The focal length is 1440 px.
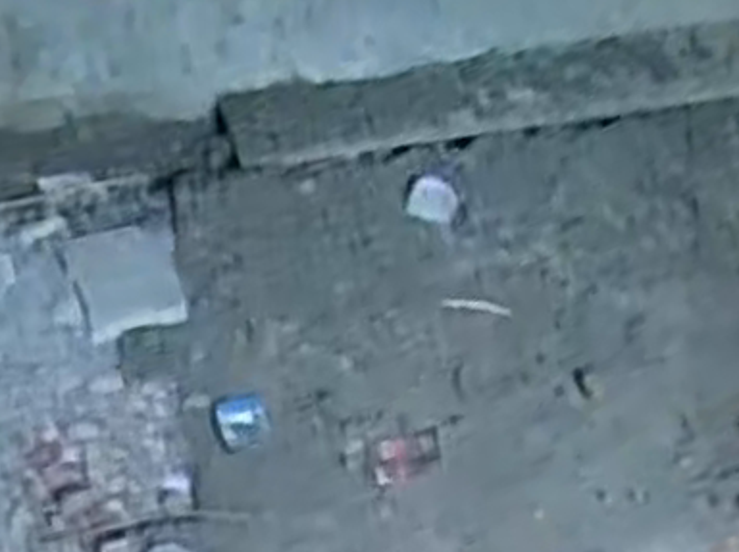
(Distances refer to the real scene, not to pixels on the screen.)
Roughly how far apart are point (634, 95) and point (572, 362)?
705mm

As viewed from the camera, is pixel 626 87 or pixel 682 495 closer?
pixel 682 495

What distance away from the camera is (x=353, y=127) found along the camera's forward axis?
8.313 feet

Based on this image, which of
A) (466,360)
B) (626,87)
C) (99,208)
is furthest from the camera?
(626,87)

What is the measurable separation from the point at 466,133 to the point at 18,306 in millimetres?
842

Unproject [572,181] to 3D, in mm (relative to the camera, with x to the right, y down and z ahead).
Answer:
(356, -165, 2521)

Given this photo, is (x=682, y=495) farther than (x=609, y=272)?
No

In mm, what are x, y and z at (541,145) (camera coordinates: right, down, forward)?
(305, -231, 2548)

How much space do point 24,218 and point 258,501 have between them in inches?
27.29

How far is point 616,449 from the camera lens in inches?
80.05

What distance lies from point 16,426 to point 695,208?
1.20 m

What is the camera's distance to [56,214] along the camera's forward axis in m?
2.39

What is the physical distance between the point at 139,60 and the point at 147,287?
1.660 ft

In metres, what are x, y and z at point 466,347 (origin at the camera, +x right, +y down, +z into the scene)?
(0.149, 0.109, 2.201)

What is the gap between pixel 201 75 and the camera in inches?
103.05

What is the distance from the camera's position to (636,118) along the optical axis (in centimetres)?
264.1

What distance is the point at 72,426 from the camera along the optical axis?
2.08 metres

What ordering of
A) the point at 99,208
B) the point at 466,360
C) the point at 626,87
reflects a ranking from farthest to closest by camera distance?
the point at 626,87 > the point at 99,208 > the point at 466,360

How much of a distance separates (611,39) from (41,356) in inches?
49.18

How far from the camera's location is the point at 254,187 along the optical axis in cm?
242.6

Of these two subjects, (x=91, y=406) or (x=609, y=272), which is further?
(x=609, y=272)

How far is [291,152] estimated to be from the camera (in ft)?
8.10

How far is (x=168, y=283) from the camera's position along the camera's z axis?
2.25m
